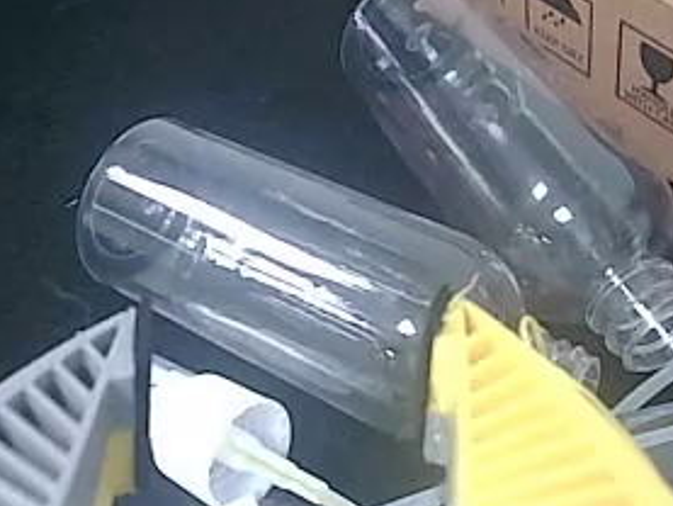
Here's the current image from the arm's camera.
In this photo, of the surface at x=8, y=346 and the surface at x=236, y=315, the more distant one is the surface at x=8, y=346.
Going straight from the surface at x=334, y=144 to the surface at x=8, y=346 covers four inches.
Along the camera's viewing axis, the surface at x=380, y=482 is nine inches out.
Checking the surface at x=149, y=164 against the surface at x=222, y=81, the one with less depth is the surface at x=149, y=164.
Relative to the camera, the surface at x=334, y=144 sits at a depth of twelve inches.
The surface at x=321, y=251 is at a depth of nine inches.
